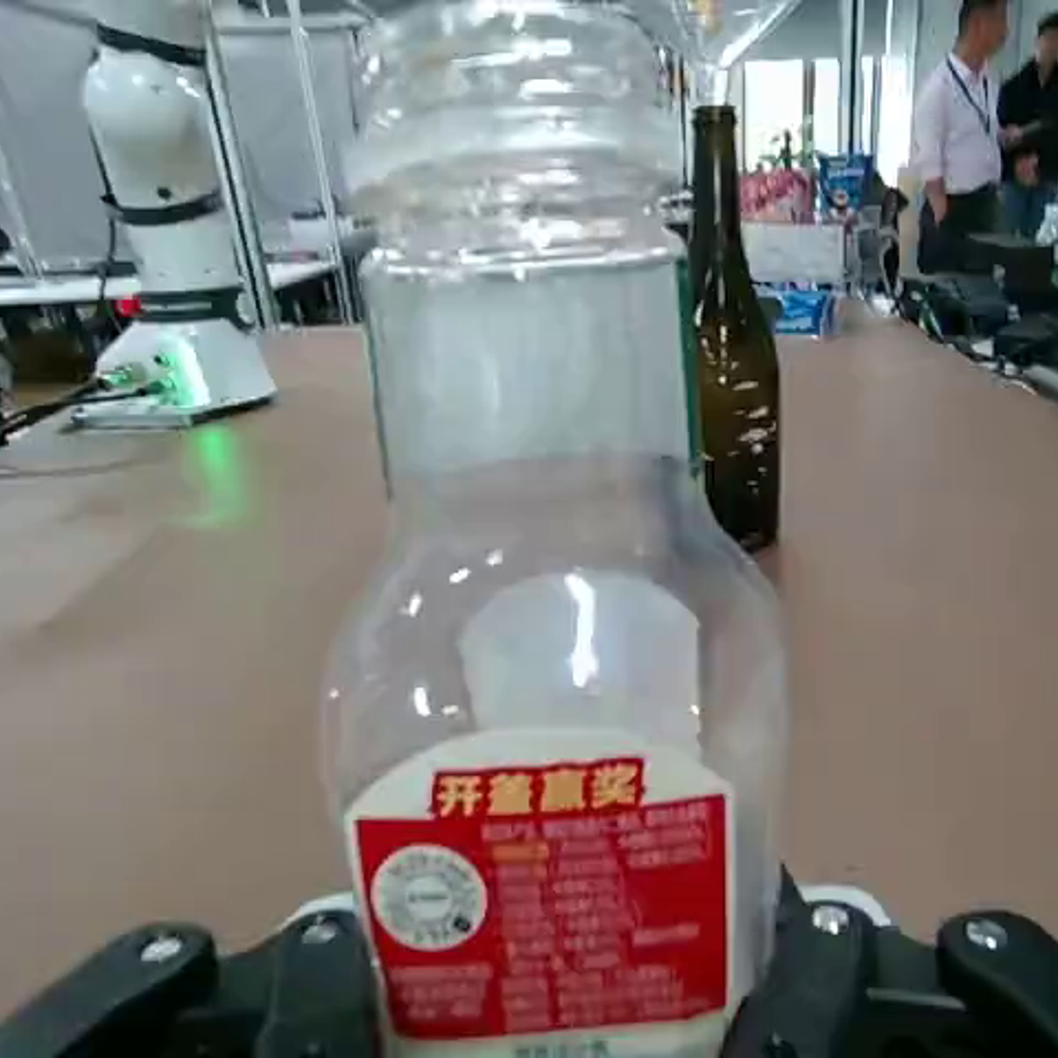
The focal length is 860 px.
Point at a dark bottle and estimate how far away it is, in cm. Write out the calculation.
Location: (737, 364)
Endpoints: (721, 107), (749, 550)
Span in the image = sqrt((749 - 721)^2 + (550 - 107)^2) = 444 px
True span ≈ 29.0 cm
Depth = focal length * true span / span in the image = 860 * 29.0 / 444 = 56.2 cm
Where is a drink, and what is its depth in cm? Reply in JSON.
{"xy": [556, 717], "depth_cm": 9.1}
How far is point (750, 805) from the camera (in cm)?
9.7
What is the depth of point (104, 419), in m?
0.999
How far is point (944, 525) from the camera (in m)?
0.643
